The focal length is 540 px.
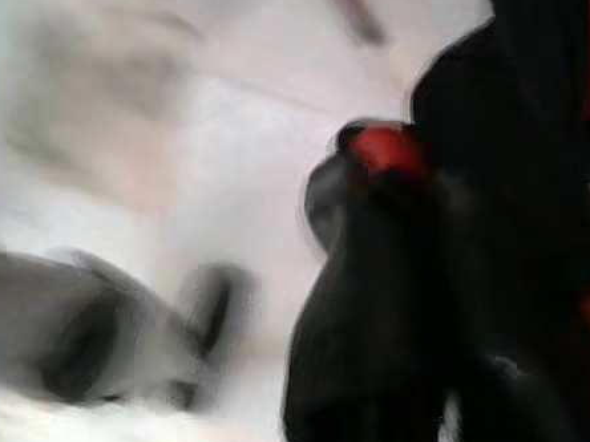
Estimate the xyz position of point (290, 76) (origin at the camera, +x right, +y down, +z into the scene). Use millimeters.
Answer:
(-6, -207, 766)

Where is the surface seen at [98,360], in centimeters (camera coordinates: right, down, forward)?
(-12.5, 8.9, 37.1)

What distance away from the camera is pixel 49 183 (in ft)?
2.895

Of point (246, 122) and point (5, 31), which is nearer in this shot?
point (246, 122)

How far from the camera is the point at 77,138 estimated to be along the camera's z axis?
878 millimetres

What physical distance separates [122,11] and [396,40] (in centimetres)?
45.6

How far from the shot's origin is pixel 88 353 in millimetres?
367

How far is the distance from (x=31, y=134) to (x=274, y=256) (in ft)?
1.558

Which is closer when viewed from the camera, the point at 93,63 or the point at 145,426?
the point at 145,426

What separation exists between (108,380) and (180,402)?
34.8cm

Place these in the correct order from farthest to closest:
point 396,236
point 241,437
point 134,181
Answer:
point 134,181 > point 241,437 > point 396,236

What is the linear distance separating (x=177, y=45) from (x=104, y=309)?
0.574 m

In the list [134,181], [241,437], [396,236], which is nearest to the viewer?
[396,236]

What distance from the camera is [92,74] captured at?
883mm

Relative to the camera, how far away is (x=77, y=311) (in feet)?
1.155

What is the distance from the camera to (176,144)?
81.4 centimetres

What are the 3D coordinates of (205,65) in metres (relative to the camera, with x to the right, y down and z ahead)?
(-0.134, -0.236, 0.820)

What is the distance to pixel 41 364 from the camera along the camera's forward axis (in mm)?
340

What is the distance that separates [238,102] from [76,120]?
280 millimetres

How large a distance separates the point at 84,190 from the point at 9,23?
1.132 ft

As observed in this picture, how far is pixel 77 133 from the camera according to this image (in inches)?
34.60

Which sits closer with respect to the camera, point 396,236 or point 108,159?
point 396,236

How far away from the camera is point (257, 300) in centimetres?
72.1
